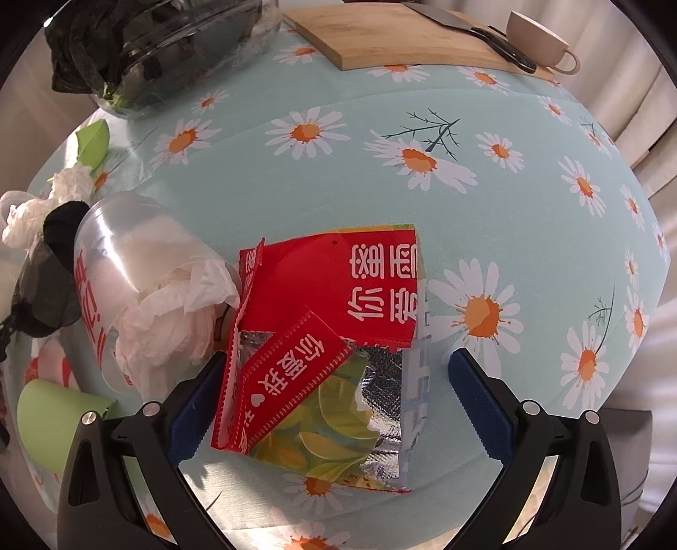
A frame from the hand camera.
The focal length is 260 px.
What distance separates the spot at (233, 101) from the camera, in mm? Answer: approximately 169 millimetres
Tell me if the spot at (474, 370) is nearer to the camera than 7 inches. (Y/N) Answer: Y
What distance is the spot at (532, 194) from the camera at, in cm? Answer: approximately 13.7 centimetres
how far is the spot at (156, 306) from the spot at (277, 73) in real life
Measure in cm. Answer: approximately 22.9 centimetres
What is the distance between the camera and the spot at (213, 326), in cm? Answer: approximately 9.8 centimetres
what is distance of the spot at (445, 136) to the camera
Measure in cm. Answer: approximately 15.0 centimetres
